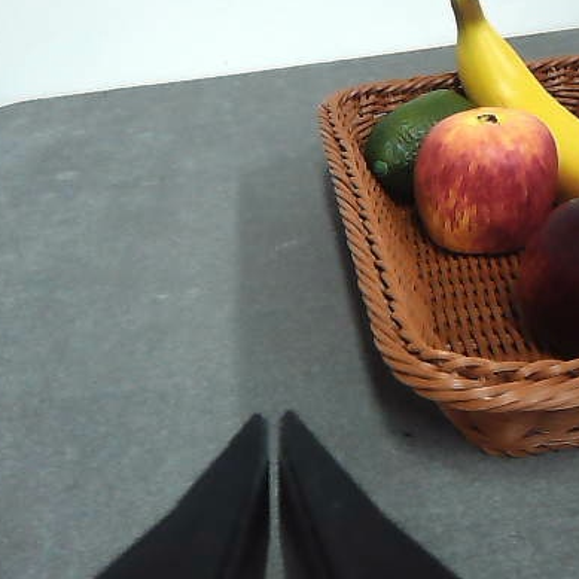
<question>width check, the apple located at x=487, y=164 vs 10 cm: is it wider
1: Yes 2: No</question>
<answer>2</answer>
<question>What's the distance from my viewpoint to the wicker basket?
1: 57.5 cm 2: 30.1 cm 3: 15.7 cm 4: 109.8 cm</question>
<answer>2</answer>
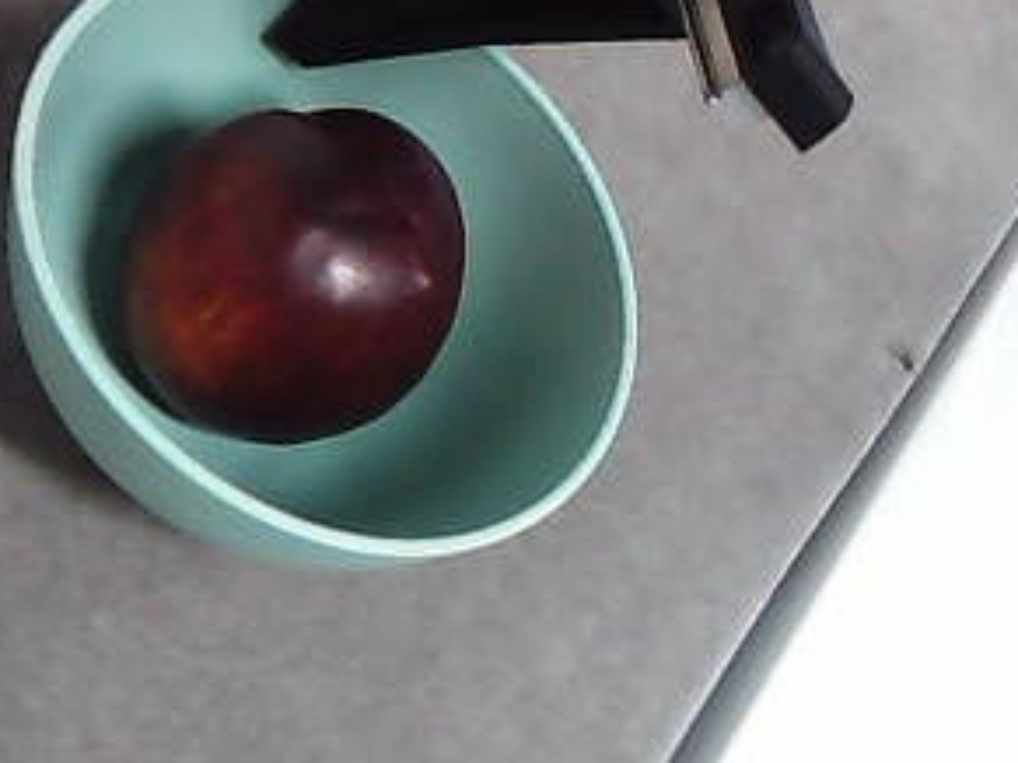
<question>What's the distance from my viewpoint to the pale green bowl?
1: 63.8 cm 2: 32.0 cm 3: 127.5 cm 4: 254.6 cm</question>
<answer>2</answer>
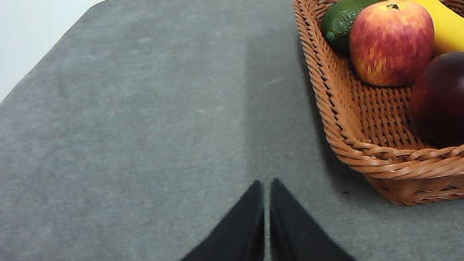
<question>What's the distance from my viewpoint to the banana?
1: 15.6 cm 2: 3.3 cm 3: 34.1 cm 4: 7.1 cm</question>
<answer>3</answer>
